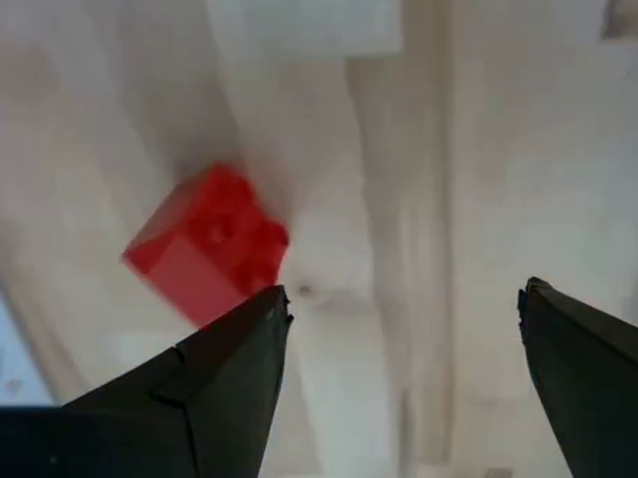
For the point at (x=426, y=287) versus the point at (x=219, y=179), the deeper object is the point at (x=426, y=287).
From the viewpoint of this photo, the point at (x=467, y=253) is 13.6 cm away.
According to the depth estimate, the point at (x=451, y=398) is 17.8 cm from the camera.
